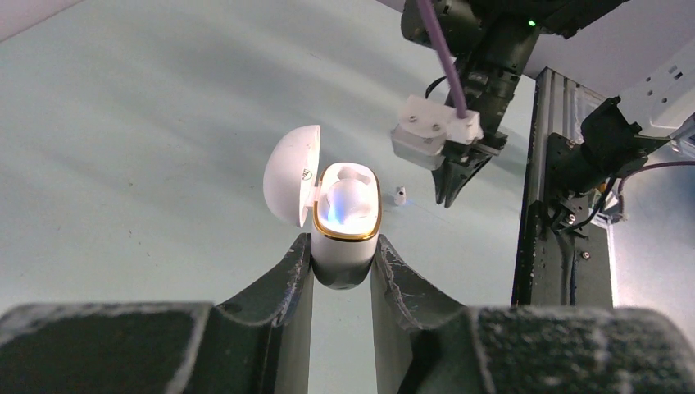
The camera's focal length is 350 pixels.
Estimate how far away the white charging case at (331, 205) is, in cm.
12.0
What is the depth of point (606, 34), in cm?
66.5
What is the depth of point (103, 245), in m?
0.343
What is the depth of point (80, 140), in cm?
39.3
